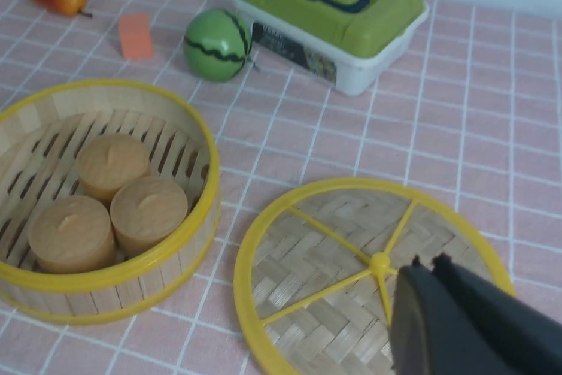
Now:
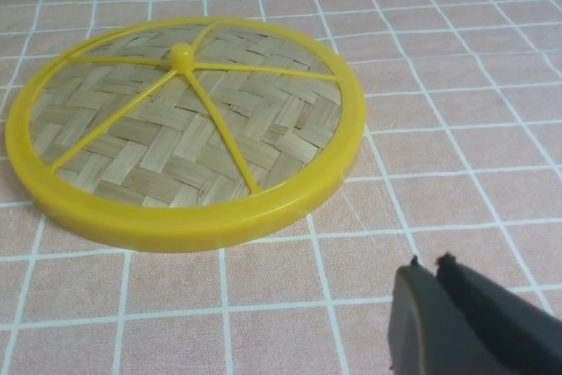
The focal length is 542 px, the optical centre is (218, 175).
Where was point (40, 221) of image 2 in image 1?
[245, 357]
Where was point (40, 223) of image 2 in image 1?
[245, 358]
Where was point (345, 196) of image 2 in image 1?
out of view
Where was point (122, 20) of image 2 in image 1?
[335, 155]
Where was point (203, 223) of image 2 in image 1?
out of view
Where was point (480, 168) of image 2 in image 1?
out of view
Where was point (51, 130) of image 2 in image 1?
[267, 286]
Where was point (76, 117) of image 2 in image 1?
[287, 280]
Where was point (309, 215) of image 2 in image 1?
out of view
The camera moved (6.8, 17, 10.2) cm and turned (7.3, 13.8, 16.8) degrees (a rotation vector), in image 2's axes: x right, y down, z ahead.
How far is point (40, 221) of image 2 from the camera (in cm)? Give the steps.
In image 1: (245, 357)
Lens distortion: small
With the camera's turn undone = (245, 357) rotated by (-7.3, -13.8, -16.8) degrees = (179, 441)
Disparity in y = 441 - 221 = 220 px
Pixels from centre = 441 - 175 = 266 px
Depth = (focal length * move down - pixels from centre * move ahead) / disparity = (542 * 17 - 266 * 10.2) / 220 = (9214 - 2713.2) / 220 = 6500.8 / 220 = 29.5 cm
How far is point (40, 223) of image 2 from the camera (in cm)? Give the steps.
In image 1: (245, 358)
Lens distortion: small
With the camera's turn undone = (245, 358) rotated by (-7.3, -13.8, -16.8) degrees = (179, 442)
Disparity in y = 442 - 223 = 219 px
Pixels from centre = 442 - 175 = 267 px
Depth = (focal length * move down - pixels from centre * move ahead) / disparity = (542 * 17 - 267 * 10.2) / 219 = (9214 - 2723.4) / 219 = 6490.6 / 219 = 29.6 cm
